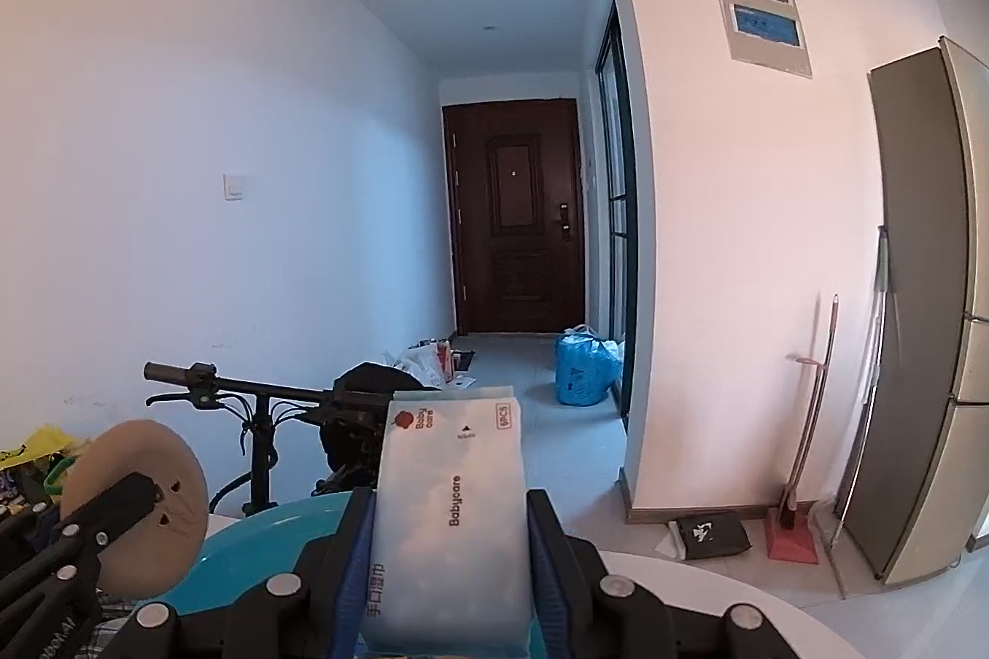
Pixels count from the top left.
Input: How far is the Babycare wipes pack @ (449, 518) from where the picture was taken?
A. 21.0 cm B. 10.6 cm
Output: B.
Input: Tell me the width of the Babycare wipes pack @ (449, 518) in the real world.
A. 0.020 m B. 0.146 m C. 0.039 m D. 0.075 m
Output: C.
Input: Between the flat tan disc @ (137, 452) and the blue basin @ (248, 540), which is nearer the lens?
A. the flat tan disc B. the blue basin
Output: A.
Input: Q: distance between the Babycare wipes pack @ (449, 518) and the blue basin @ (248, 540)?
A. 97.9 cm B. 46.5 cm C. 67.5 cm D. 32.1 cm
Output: D.
